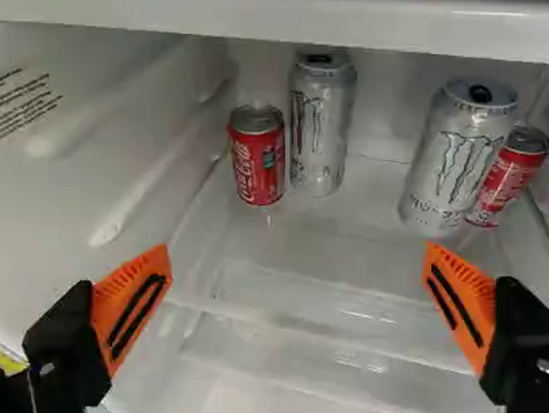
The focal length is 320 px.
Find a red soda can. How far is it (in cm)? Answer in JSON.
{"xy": [525, 150], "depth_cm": 28.0}
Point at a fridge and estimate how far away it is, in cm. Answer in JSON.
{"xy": [77, 4], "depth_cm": 13.0}
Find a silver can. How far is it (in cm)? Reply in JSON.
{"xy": [471, 117], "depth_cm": 24.1}
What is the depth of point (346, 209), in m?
0.517
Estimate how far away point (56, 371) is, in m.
0.100
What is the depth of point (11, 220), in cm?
17.7
